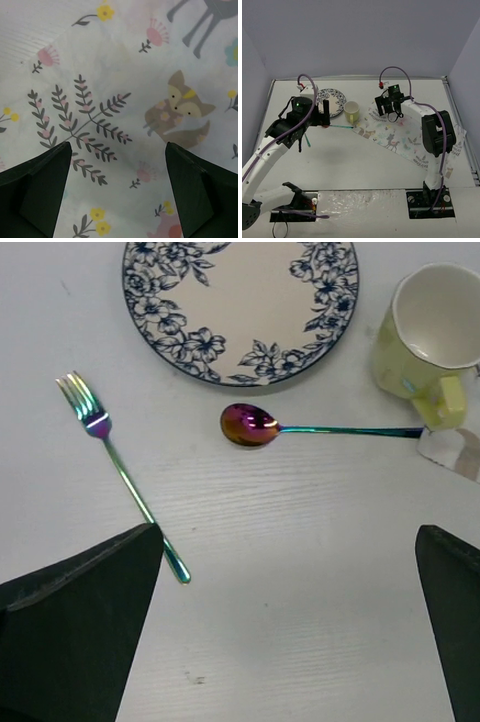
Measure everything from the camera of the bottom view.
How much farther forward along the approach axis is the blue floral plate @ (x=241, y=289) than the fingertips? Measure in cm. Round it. Around 33 centimeters to go.
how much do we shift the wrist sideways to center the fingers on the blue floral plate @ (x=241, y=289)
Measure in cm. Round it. Approximately 6 centimeters left.
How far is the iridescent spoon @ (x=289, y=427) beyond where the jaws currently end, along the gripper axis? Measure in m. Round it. Looks like 0.21 meters.
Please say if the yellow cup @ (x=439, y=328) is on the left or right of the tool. My answer: right.
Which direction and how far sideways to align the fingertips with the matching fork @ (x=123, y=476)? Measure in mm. Probably 158 millimeters left.
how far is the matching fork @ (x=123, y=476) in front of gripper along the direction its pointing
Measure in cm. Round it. I'd say 17 centimeters.
